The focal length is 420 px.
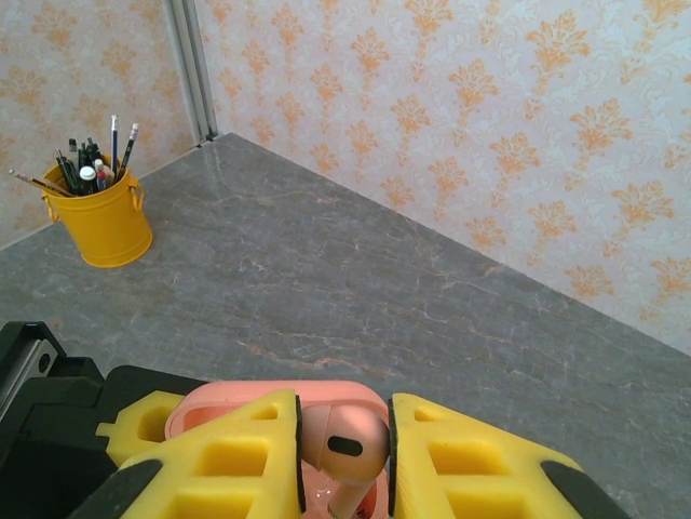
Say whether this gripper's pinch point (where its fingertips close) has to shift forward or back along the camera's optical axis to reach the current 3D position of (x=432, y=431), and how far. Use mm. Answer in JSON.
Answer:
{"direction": "back", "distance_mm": 21}

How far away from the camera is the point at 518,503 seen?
0.189 feet

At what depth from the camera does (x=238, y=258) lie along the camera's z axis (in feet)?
1.891

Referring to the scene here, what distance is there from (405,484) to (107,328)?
0.521m

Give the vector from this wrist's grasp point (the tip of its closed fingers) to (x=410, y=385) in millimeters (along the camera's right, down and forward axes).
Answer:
(66, 105, 364)

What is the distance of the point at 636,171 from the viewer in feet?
1.408

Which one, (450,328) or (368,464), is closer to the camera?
(368,464)

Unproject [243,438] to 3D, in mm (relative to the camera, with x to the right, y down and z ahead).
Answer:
(-18, 31, 71)

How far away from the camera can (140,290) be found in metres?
0.531

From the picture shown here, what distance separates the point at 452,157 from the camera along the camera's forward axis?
21.67 inches

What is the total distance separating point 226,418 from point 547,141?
485mm

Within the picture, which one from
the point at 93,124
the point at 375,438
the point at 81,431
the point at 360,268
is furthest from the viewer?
the point at 93,124

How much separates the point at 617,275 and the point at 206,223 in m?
0.551

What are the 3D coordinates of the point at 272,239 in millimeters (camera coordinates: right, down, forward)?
(-111, -24, 607)

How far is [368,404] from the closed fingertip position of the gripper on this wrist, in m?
0.008

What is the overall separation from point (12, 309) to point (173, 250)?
0.194 meters

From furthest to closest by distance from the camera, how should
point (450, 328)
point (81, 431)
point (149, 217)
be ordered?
point (149, 217), point (450, 328), point (81, 431)

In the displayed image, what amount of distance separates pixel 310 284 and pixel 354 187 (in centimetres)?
21.3

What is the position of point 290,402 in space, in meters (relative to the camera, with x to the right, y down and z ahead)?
(-0.012, 0.029, 0.084)

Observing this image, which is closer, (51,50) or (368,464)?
(368,464)

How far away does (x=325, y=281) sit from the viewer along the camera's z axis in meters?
0.555

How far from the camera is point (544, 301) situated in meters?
0.549

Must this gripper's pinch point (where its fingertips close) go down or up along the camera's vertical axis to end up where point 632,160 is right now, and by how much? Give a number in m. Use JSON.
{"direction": "up", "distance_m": 0.132}

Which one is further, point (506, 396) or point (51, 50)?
point (51, 50)

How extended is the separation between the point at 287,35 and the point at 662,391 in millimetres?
655

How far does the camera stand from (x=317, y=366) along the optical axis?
0.468 m

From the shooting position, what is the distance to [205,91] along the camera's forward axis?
776 mm
